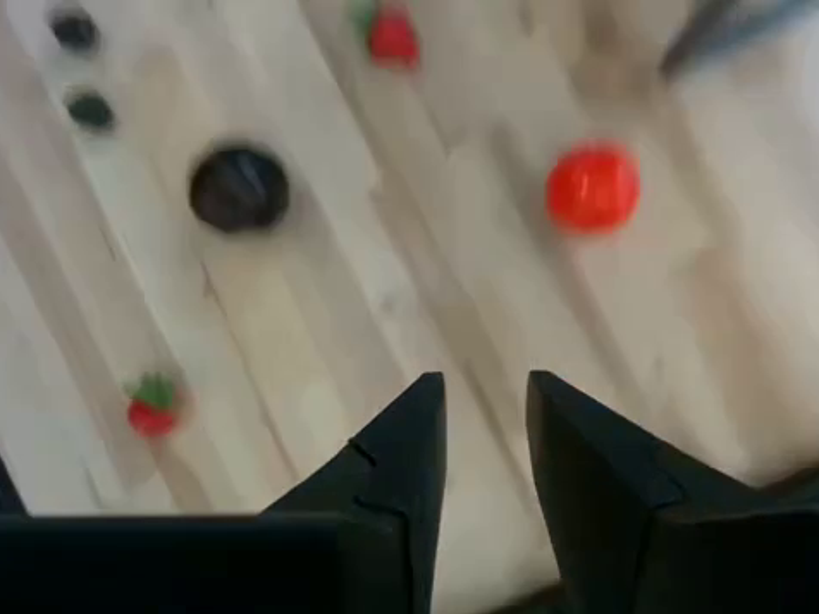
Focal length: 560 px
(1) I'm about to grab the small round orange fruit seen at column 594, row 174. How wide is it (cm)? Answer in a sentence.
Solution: The small round orange fruit seen at column 594, row 174 is approximately 5.1 cm in width.
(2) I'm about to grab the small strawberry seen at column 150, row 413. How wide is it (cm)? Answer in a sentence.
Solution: The small strawberry seen at column 150, row 413 is approximately 2.8 cm in width.
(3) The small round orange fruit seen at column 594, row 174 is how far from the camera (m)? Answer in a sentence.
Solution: The estimated depth of the small round orange fruit seen at column 594, row 174 from the camera is 0.316 m.
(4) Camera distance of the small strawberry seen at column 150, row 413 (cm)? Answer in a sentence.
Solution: The small strawberry seen at column 150, row 413 appears at a camera distance of 36.2 cm.
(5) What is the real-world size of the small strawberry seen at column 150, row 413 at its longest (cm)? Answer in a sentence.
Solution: In the real world, the longest dimension of the small strawberry seen at column 150, row 413 is about 4.1 cm.
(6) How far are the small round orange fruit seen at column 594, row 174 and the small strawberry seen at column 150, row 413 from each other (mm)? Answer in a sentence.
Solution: The actual distance between the small round orange fruit seen at column 594, row 174 and the small strawberry seen at column 150, row 413 is close to 314 mm.
